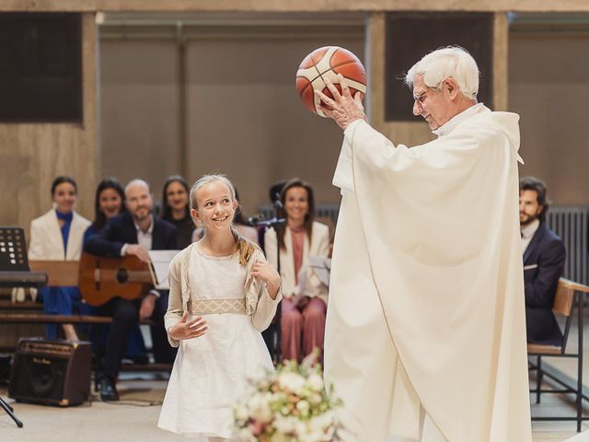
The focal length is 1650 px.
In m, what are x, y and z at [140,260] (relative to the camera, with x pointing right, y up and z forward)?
(-1.03, -0.26, 11.02)

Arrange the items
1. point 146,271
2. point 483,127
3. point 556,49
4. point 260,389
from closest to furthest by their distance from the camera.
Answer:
point 260,389 < point 483,127 < point 146,271 < point 556,49

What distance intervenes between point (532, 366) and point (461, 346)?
221 inches

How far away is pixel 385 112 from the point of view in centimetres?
1296

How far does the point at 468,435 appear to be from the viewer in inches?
228

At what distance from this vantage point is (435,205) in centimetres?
576

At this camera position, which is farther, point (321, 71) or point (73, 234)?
point (73, 234)

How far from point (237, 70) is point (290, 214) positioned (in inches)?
317

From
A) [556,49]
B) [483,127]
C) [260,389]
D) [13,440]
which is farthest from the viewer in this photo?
[556,49]

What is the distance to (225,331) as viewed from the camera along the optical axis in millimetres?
6401

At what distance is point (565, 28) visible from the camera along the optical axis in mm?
18892

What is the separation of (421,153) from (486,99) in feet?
23.9

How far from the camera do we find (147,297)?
438 inches

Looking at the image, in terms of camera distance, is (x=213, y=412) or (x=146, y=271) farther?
(x=146, y=271)

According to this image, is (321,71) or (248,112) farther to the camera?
(248,112)

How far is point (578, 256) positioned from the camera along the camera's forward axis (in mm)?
18318

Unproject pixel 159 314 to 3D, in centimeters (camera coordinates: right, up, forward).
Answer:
(-91, -63, 1112)

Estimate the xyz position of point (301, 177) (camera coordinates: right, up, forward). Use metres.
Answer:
(0.08, 0.52, 19.50)

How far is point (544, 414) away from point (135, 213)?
10.9ft

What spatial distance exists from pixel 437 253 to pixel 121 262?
220 inches

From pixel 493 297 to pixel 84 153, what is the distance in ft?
24.3

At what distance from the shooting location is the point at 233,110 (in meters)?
19.1

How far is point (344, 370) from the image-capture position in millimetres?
5840
